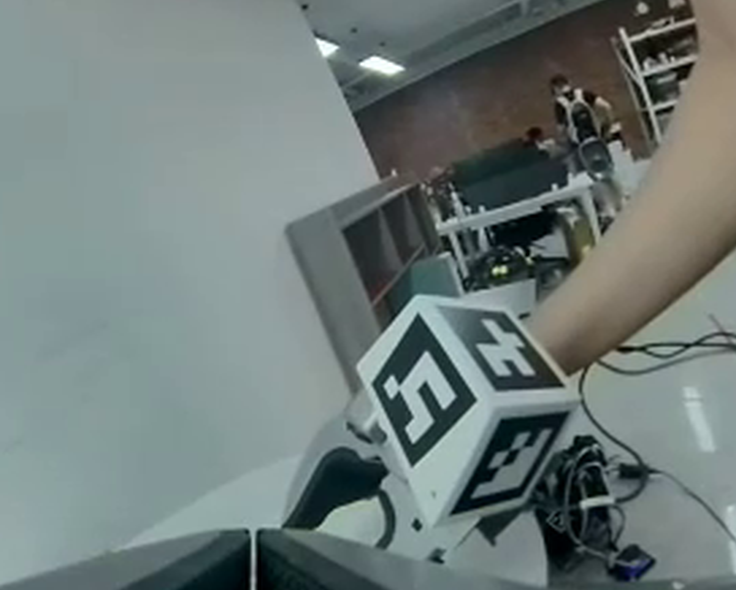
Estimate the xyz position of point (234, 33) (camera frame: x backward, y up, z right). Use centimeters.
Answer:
(-114.5, 85.1, -38.0)

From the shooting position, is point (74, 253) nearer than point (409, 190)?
Yes

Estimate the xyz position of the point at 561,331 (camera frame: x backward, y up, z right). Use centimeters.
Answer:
(-30.7, -2.5, 14.5)

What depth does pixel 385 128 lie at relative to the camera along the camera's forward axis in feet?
17.07

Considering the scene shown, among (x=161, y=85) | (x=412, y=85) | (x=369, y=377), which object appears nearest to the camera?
(x=369, y=377)

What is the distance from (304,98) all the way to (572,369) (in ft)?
4.70

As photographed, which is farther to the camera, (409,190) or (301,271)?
(409,190)

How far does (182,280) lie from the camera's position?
73.1cm

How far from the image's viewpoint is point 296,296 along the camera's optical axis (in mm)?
1072

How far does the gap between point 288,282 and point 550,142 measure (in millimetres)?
4758

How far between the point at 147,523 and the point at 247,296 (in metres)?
0.53

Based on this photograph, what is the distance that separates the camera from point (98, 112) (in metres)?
0.63

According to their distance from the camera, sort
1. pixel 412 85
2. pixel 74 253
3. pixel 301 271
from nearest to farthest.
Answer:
1. pixel 74 253
2. pixel 301 271
3. pixel 412 85

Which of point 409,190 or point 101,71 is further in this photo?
point 409,190

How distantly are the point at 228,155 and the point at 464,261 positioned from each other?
10.813ft

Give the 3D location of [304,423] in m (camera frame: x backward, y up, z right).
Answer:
(-0.971, -0.318, -0.148)

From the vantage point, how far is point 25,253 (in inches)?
18.02

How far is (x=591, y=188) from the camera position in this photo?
366.9 centimetres

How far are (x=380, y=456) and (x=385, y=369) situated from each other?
0.207 ft

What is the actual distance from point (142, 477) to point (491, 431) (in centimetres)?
61.0

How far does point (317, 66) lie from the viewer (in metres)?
1.68

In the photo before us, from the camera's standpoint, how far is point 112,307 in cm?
57.5

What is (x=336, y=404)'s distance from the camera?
44.34 inches
